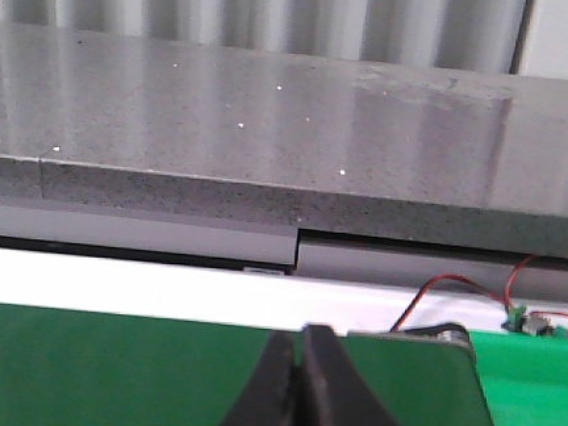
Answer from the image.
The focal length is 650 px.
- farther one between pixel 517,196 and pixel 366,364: Pixel 517,196
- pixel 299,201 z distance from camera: 55.3 cm
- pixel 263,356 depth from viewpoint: 10.1 cm
